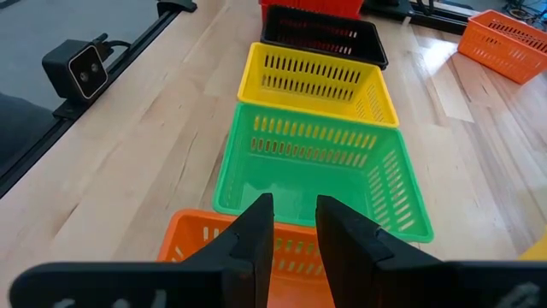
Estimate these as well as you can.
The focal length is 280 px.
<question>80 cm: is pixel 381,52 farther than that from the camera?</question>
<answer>no</answer>
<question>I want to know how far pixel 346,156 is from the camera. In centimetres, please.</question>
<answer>27.7 cm</answer>
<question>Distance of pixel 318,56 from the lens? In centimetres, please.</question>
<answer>31.7 cm</answer>
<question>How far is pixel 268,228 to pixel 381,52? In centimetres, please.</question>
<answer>33.1 cm</answer>
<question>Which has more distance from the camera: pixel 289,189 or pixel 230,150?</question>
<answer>pixel 289,189</answer>
